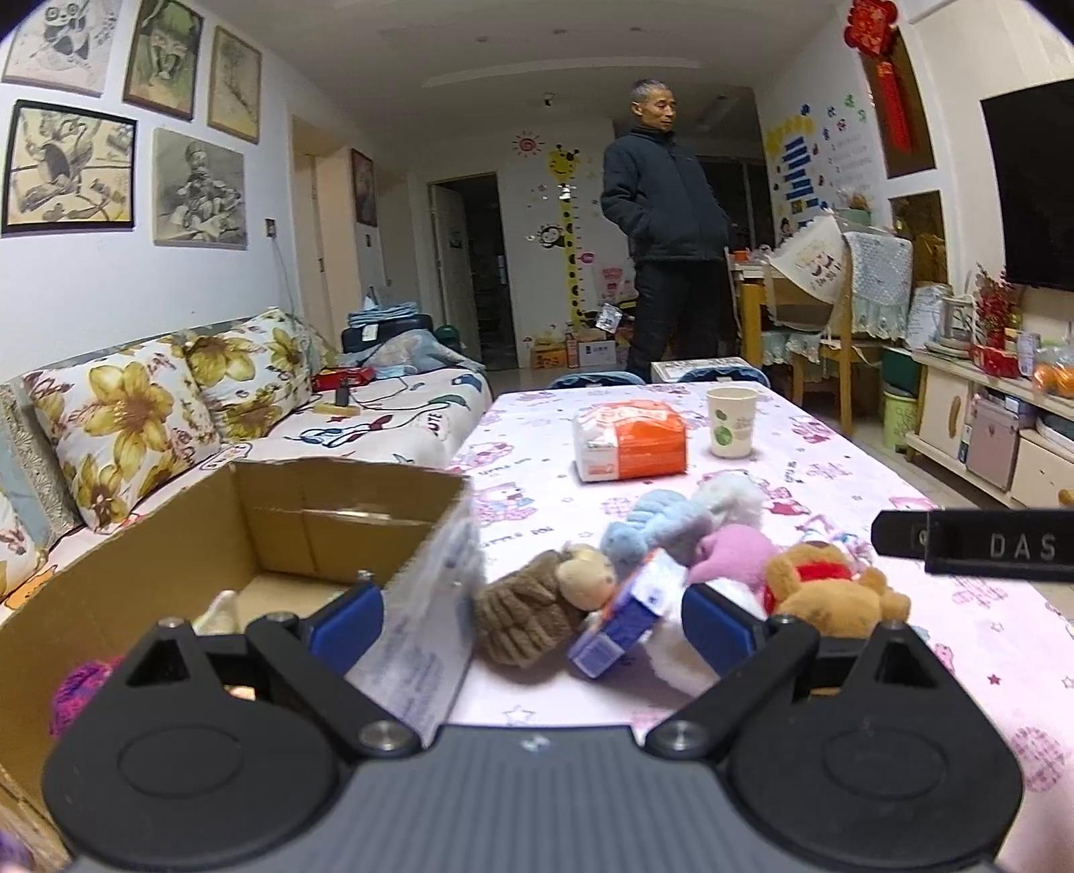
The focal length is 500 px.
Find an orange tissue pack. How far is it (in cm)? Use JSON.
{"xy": [631, 440], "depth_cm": 51.2}
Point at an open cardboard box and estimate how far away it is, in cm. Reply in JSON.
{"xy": [202, 538], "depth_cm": 29.2}
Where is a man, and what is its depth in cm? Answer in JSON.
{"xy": [662, 242], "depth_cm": 161.9}
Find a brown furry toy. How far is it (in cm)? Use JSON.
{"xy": [531, 615], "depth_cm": 26.0}
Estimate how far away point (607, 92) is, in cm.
279.8
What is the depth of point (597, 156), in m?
3.51
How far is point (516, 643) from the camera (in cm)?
25.8
